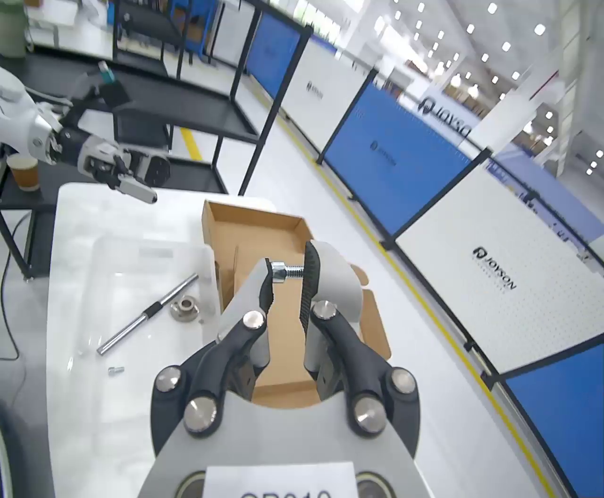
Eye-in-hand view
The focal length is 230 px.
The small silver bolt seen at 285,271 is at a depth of 12.1 centimeters.
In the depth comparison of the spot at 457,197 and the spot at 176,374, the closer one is the spot at 176,374.
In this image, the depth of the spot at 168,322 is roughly 43.0 centimeters.
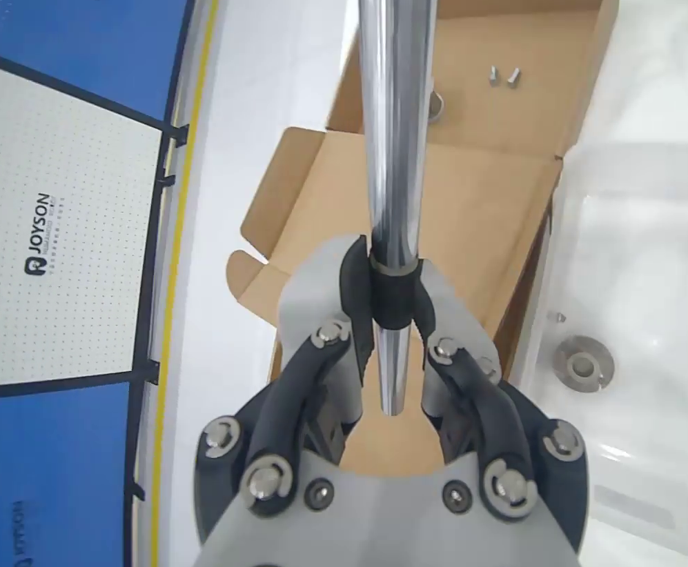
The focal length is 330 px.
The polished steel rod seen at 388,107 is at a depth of 7.7 centimeters.
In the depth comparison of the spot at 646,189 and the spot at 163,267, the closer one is the spot at 646,189.
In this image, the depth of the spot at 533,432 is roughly 7.3 centimeters.
